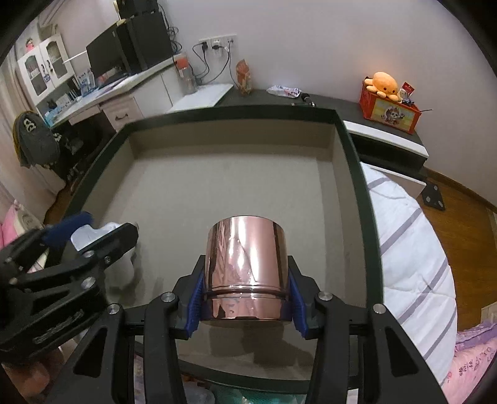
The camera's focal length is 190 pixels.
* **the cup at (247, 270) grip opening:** 43mm
